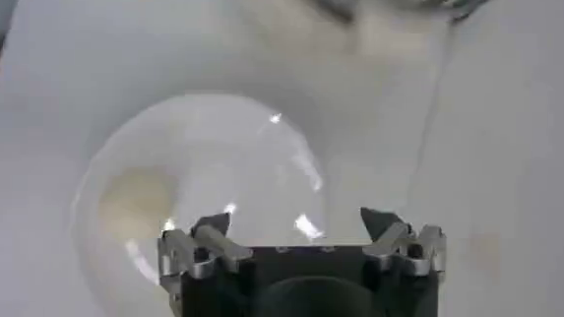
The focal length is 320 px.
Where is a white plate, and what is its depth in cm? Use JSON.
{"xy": [213, 145], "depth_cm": 40.9}
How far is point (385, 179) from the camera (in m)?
0.53
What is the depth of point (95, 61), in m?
0.36
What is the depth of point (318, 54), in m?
0.47
